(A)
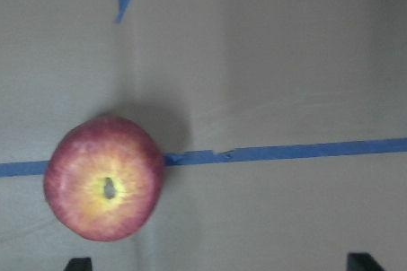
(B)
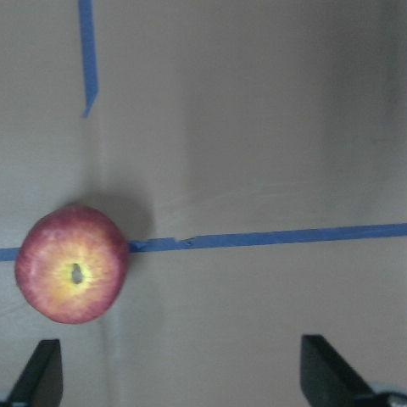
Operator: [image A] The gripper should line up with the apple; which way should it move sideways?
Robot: left
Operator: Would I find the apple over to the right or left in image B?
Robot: left
